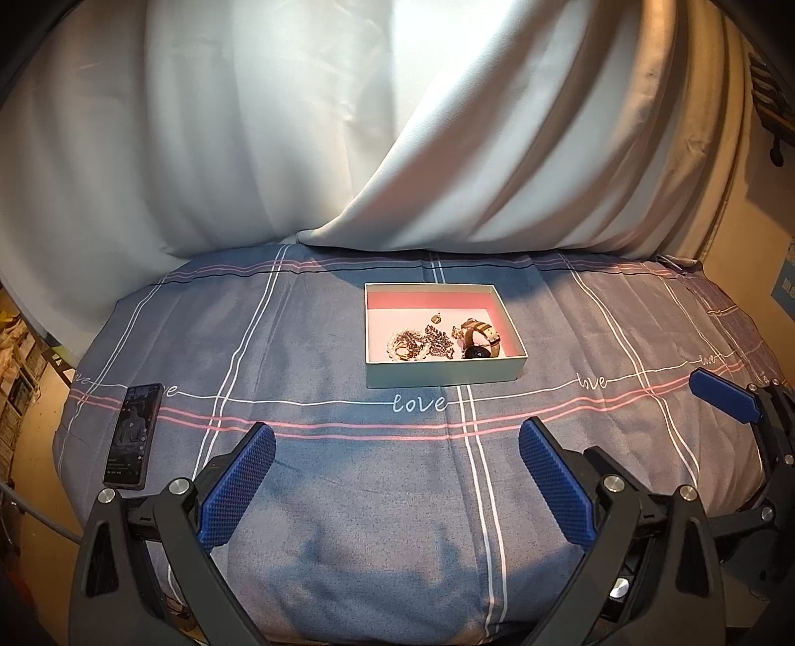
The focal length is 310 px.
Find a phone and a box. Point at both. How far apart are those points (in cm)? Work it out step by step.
Phone: at (144, 404), depth ~ 30.6 cm
Box: at (393, 306), depth ~ 47.1 cm
Offset across the image ~ 37.1 cm
Depth offset = 47.1 - 30.6 = 16.5 cm
Distance = sqrt(offset across the image**2 + depth offset**2) = sqrt(37.1**2 + 16.5**2) = 40.6 cm
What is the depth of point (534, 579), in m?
0.19
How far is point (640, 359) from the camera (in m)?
0.39
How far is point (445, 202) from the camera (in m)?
0.42
